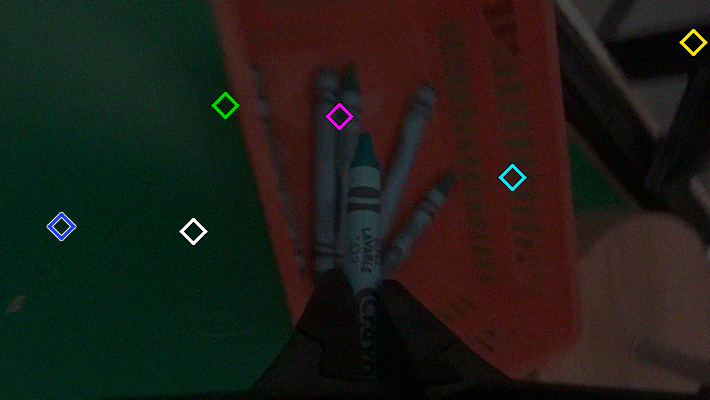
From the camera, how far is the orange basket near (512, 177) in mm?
The camera is 193 millimeters from the orange basket near (512, 177).

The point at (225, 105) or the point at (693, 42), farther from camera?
The point at (693, 42), I'd say.

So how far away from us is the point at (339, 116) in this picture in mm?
Roughly 182 millimeters from the viewpoint.

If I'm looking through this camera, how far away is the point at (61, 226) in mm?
Looks like 169 millimeters.

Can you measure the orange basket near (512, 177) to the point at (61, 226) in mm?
~176 millimeters

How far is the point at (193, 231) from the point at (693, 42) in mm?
That's roughly 277 millimeters.

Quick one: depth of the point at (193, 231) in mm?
Approximately 190 millimeters.

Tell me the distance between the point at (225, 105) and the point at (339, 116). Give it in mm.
~50 millimeters

